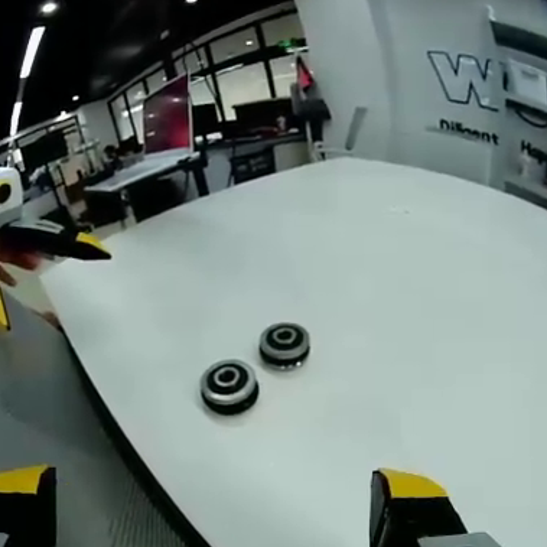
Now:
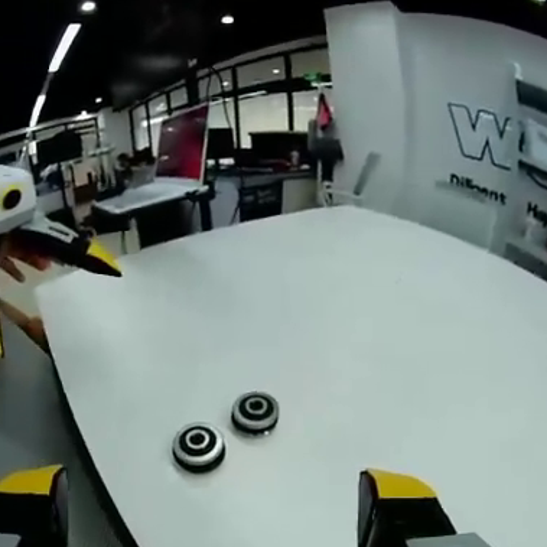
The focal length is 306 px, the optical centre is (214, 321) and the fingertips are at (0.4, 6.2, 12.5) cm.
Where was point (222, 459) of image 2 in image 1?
[256, 396]
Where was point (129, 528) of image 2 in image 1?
[164, 489]
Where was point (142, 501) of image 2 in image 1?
[173, 455]
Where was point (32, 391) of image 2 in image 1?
[43, 363]
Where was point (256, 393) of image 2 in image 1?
[282, 324]
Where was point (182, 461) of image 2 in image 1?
[212, 401]
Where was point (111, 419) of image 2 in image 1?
[130, 375]
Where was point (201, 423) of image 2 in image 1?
[229, 361]
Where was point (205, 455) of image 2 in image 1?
[237, 393]
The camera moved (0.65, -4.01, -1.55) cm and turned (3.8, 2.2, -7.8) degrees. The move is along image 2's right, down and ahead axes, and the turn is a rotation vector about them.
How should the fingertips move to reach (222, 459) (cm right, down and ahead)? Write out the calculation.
Match in image 1: (256, 396)
Lens distortion: too large to triangulate
Depth by eye ≈ 23.6 cm
Right of the camera ≈ 0.7 cm
Down from the camera ≈ 11.5 cm
From the fingertips = (right, down, depth) − fingertips = (0.7, 11.5, 23.6) − (0.4, 6.2, 12.5) = (0.3, 5.3, 11.1) cm
If I closed now, would that point be between the fingertips? no
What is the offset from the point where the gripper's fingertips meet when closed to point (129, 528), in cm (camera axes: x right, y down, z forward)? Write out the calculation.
Match in image 1: (164, 489)
Lens distortion: too large to triangulate
Depth by eye ≈ 18.7 cm
Right of the camera ≈ -6.5 cm
Down from the camera ≈ 15.8 cm
From the fingertips = (right, down, depth) − fingertips = (-6.5, 15.8, 18.7) − (0.4, 6.2, 12.5) = (-6.9, 9.6, 6.2) cm
If I closed now, would that point be between the fingertips? no
